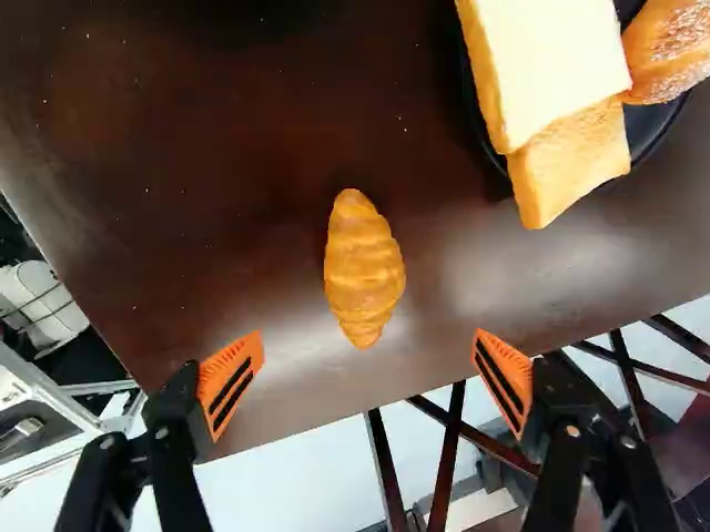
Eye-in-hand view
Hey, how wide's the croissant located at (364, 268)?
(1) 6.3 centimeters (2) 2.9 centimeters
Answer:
(1) 6.3 centimeters
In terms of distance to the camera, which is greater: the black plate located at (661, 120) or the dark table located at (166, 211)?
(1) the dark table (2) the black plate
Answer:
(2) the black plate
